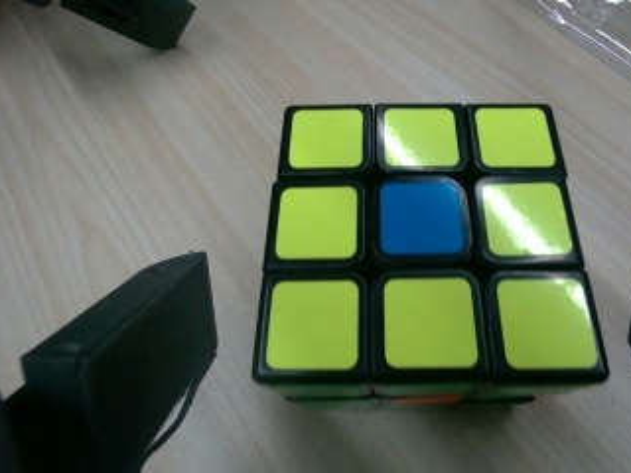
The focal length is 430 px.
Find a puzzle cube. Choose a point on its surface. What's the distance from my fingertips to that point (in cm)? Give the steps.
Where the fingertips would meet: pixel (415, 261), depth: about 11.2 cm
Puzzle cube: pixel (428, 253), depth: about 7.4 cm
Ahead = object depth - fingertip depth = 7.4 - 11.2 = -3.8 cm
Right of the fingertips: about -0.1 cm
Down from the fingertips: about -0.4 cm
Straight-line distance = sqrt(ahead^2 + right^2 + down^2) = sqrt((-3.8)^2 + (-0.1)^2 + (-0.4)^2) = 3.8 cm
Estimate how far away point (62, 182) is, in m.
0.153
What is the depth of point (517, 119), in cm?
8.6
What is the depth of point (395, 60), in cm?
17.5
